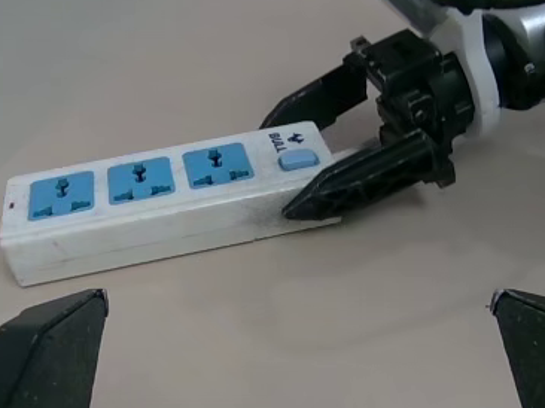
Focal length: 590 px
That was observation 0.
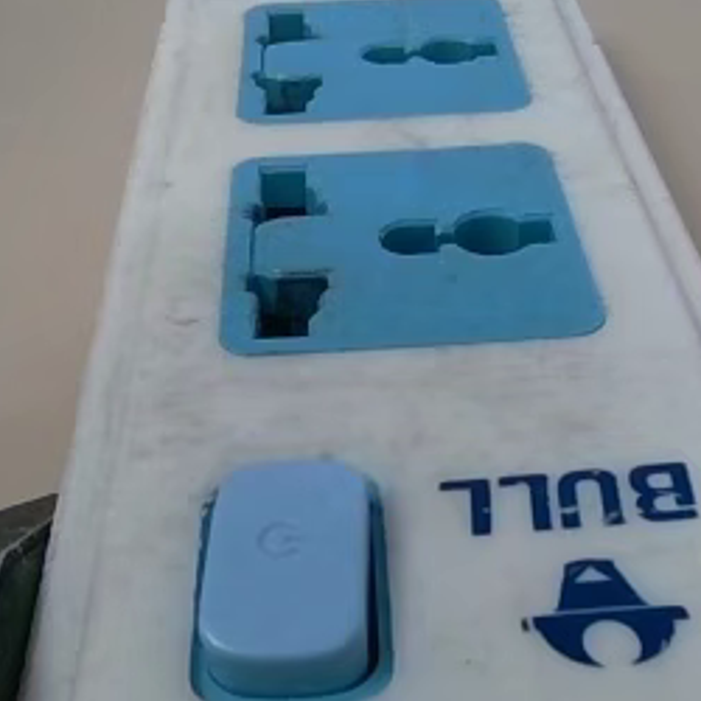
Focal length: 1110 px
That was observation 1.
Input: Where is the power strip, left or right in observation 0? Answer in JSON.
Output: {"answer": "left"}
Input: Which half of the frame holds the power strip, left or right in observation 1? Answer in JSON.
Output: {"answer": "right"}
